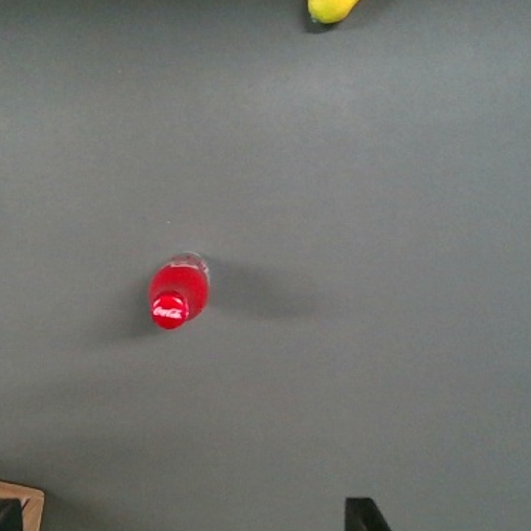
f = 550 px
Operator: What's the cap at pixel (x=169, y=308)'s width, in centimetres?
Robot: 2.8 cm.
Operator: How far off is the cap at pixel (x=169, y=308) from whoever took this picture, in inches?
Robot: 16.1 in.
